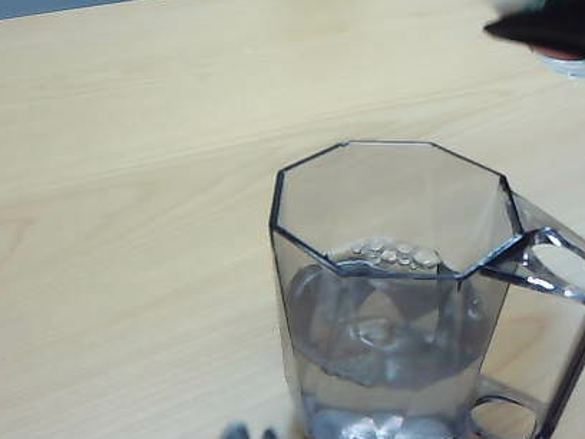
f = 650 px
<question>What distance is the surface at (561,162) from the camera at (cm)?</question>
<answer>42.2 centimeters</answer>
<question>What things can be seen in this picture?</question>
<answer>A clear container with a handle and some liquid in it stands on a pale wooden surface, with a partly visible dark object near the top right.</answer>
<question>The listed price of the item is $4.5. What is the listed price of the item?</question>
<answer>$4.5</answer>
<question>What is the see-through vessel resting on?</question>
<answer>A light wooden surface</answer>
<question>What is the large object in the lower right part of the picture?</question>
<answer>It is a transparent pitcher or mug with angular sides and a handle.</answer>
